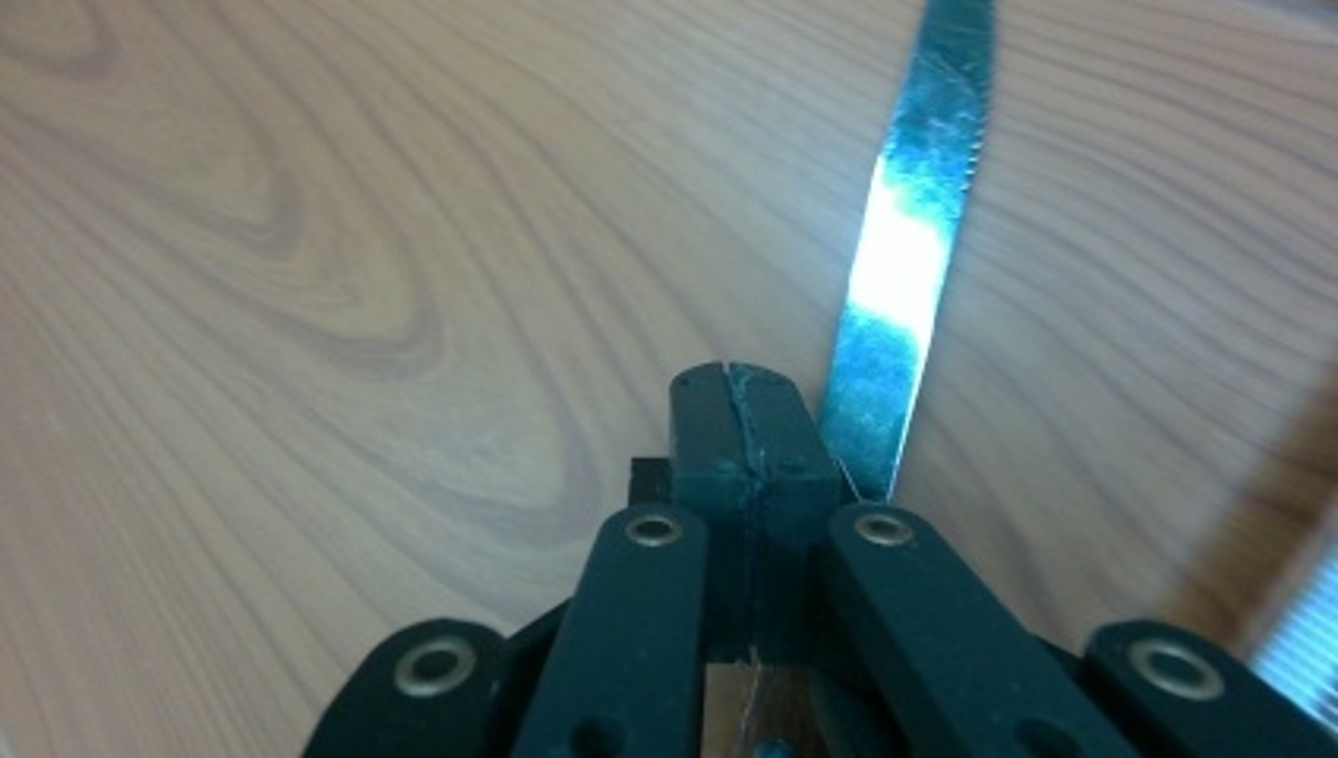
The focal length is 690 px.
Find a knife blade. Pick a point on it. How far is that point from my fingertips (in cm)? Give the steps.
Where the fingertips would meet: pixel (722, 418), depth ≈ 11.2 cm
Knife blade: pixel (913, 238), depth ≈ 11.6 cm
Forward = object depth - fingertip depth = 11.6 - 11.2 = 0.4 cm
Right of the fingertips ≈ 3.3 cm
Down from the fingertips ≈ -3.0 cm
Straight-line distance = sqrt(forward^2 + right^2 + down^2) = sqrt(0.4^2 + 3.3^2 + (-3.0)^2) = 4.5 cm
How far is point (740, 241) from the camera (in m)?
0.124
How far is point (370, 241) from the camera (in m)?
0.144
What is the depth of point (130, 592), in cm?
13.7
